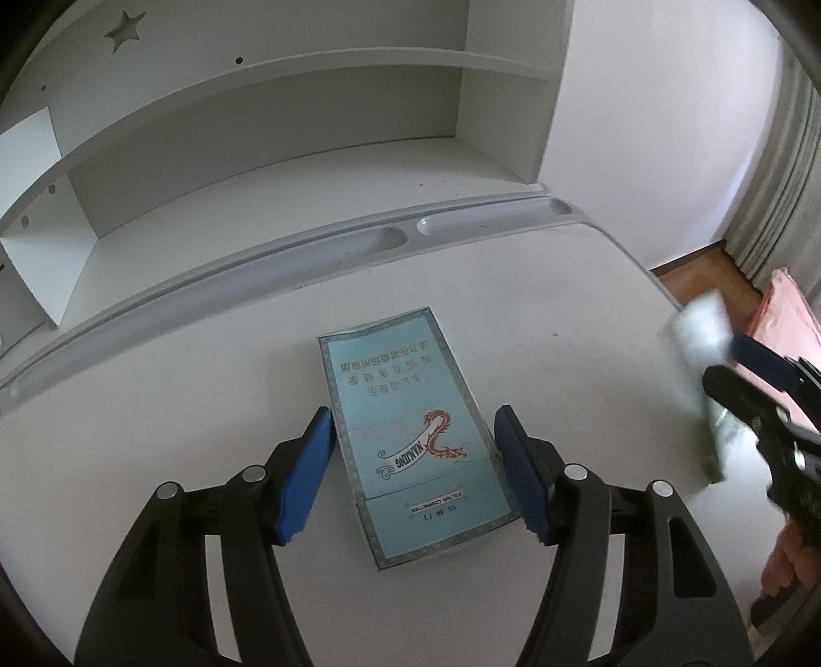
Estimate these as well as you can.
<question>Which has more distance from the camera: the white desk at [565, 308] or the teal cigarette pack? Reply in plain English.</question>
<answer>The white desk is the more distant one.</answer>
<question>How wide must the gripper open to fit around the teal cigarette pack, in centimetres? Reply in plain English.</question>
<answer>5.6 centimeters</answer>
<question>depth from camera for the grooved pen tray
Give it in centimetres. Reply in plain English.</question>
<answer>The grooved pen tray sits about 19.9 centimeters away.</answer>
